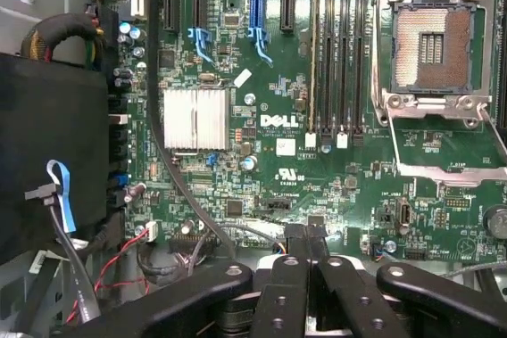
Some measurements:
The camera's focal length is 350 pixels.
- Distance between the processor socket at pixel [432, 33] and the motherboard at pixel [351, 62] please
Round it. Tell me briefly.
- My estimate is 6 centimeters.
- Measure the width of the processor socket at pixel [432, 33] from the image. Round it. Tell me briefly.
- About 5 centimeters, judging by the image.
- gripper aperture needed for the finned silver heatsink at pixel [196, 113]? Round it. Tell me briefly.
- The finned silver heatsink at pixel [196, 113]: about 5 centimeters.
